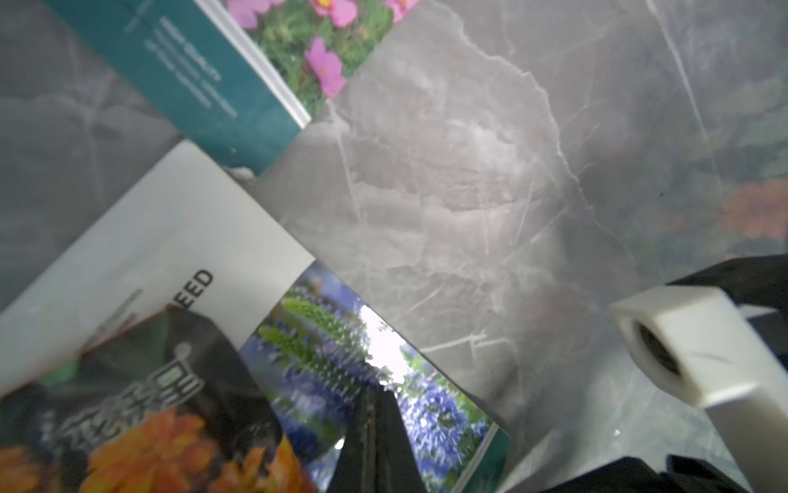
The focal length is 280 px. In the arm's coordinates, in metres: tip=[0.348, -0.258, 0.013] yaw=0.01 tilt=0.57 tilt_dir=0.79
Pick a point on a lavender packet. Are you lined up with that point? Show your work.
Lavender packet: at (325, 362)
Going straight down, the gripper lands at: (380, 402)
Offset right in the picture ~ -0.020 m
Offset up in the picture ~ 0.020 m
Picture right, in the arm's axes = (cos(yaw), sin(yaw)) = (cos(0.01), sin(0.01)) = (1.000, 0.010)
Picture up, in the arm's axes = (-sin(yaw), cos(yaw)) = (-0.010, 1.000)
Move = offset right * picture right + offset up * picture up = -0.020 * (1.000, 0.010) + 0.020 * (-0.010, 1.000) = (-0.020, 0.020) m
Target = tip + move = (0.348, -0.258) + (-0.020, 0.020) = (0.328, -0.238) m
Length of the move = sqrt((-0.020)**2 + 0.020**2) = 0.028 m
Lined up (within 0.02 m)? 0.028 >= 0.02, so no
